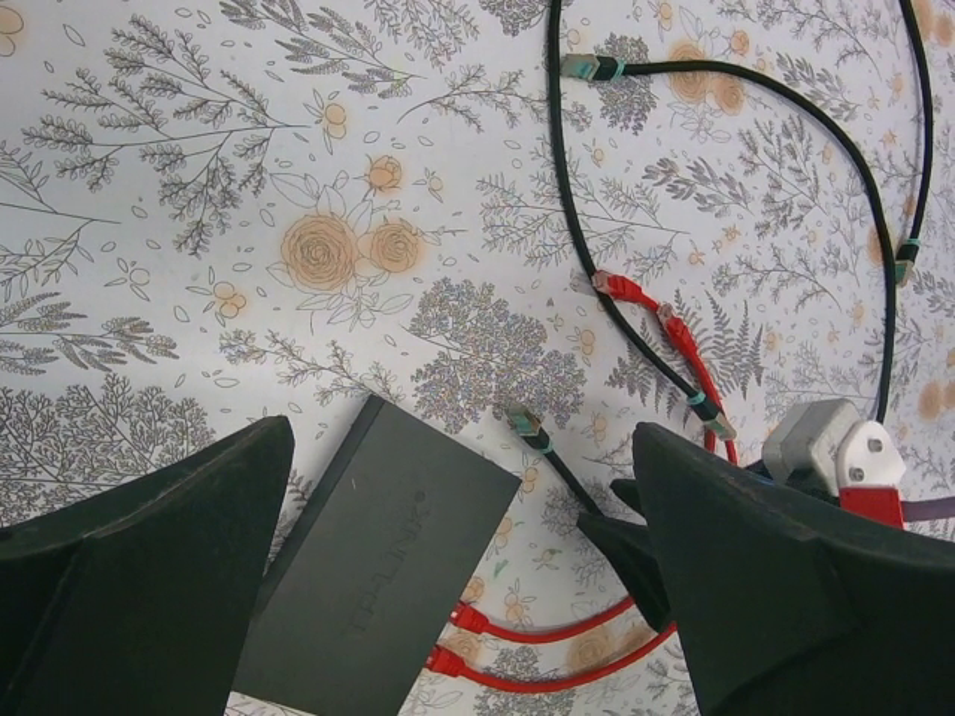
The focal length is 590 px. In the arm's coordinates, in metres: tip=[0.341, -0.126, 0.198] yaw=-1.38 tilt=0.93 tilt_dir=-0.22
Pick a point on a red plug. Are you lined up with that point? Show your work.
Red plug: pixel (466, 618)
Going straight down, the gripper lands at: (304, 382)
Offset right in the image: about 0.090 m
Offset up in the image: about -0.142 m
Image right, in the arm's axes = (cos(yaw), sin(yaw)) = (cos(-1.38), sin(-1.38)) = (0.190, -0.982)
Image up, in the arm's axes = (-sin(yaw), cos(yaw)) = (0.982, 0.190)
Move = offset right * image right + offset up * image up = 0.090 * (0.190, -0.982) + (-0.142) * (0.982, 0.190) = (-0.122, -0.115) m
Goal = tip + move = (0.341, -0.126) + (-0.122, -0.115) = (0.219, -0.241) m
Length of the move = sqrt((-0.122)^2 + (-0.115)^2) = 0.168 m
Lined up (within 0.02 m)? 0.168 >= 0.02, so no
